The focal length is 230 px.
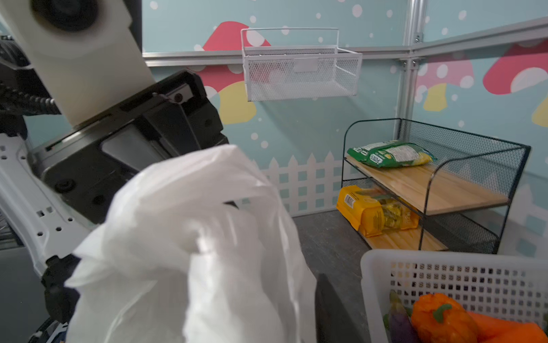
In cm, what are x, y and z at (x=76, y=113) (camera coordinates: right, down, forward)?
(-10.5, -2.9, 12.5)

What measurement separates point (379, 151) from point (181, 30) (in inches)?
21.34

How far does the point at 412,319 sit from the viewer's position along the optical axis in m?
0.31

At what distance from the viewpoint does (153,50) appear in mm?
548

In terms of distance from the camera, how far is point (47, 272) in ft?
1.04

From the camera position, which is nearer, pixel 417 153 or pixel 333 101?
pixel 417 153

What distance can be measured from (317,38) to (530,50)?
1.413 feet

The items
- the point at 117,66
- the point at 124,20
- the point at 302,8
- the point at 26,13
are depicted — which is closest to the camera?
the point at 26,13

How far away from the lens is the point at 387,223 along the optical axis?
533mm

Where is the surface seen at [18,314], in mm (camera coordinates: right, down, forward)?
(-463, 243, 444)

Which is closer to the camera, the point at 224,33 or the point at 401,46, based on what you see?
the point at 224,33

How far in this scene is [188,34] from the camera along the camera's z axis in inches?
21.65

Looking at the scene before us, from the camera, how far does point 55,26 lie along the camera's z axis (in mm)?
85

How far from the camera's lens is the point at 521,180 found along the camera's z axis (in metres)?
0.43

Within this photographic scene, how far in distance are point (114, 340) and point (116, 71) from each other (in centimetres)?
11.9

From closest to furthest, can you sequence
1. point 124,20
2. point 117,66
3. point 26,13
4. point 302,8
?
point 26,13
point 124,20
point 117,66
point 302,8

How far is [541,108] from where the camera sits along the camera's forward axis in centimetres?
39.1

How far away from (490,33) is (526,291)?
43.2 cm

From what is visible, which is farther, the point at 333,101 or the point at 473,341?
the point at 333,101

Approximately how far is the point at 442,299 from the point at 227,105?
574mm

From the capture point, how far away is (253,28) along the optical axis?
22.14 inches

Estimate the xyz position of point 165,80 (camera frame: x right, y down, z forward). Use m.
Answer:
(-0.071, -0.057, 0.151)

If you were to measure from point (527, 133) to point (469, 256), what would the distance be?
28.0cm
